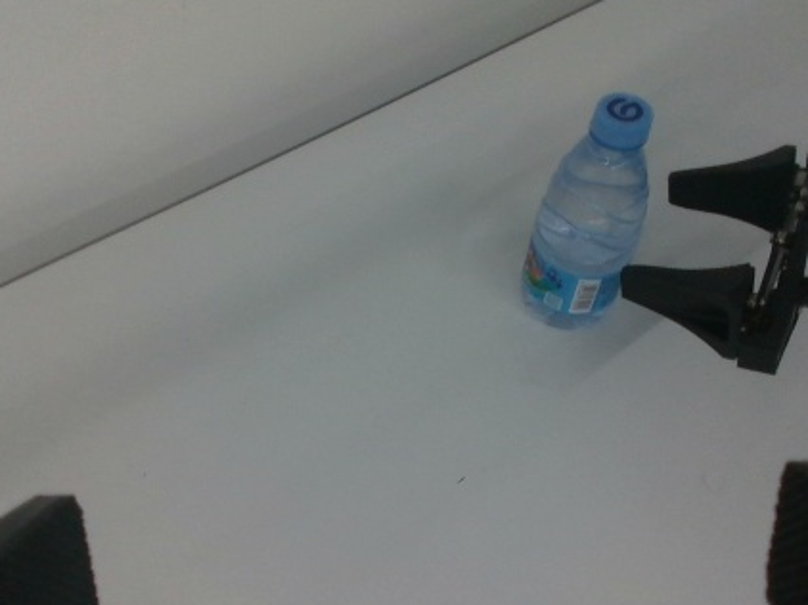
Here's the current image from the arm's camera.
Pushing the bottle at column 592, row 209 leftward: does that bring it nearer the image centre? -> Yes.
Would the NumPy slice img[:, img.shape[1] // 2:] include the blue cap at column 621, row 119? -> Yes.
